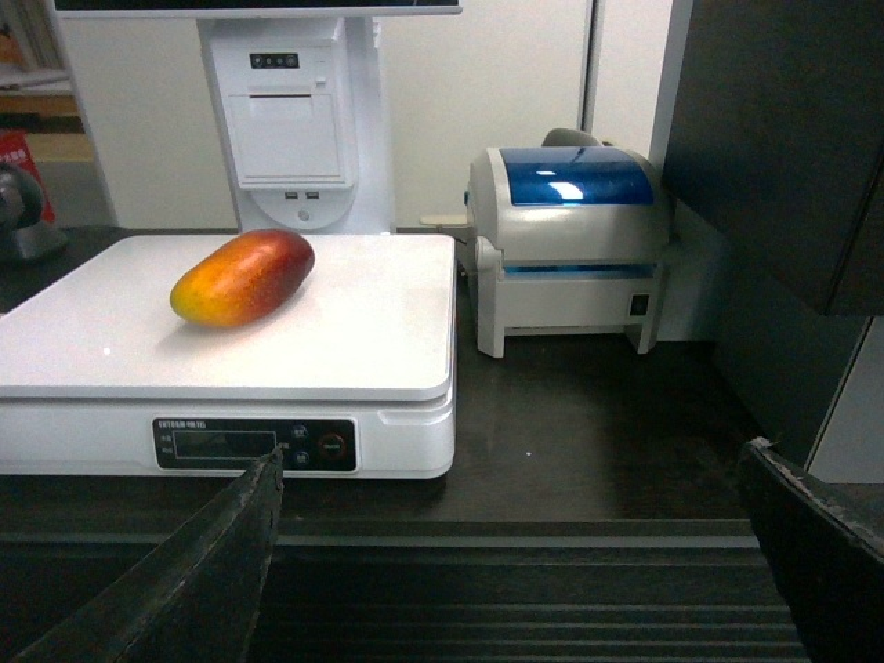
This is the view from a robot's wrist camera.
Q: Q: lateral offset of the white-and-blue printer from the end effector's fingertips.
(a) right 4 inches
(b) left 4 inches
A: (a)
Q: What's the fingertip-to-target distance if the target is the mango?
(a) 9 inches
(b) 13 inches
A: (b)
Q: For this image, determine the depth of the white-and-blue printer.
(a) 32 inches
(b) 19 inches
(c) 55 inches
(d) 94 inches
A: (b)
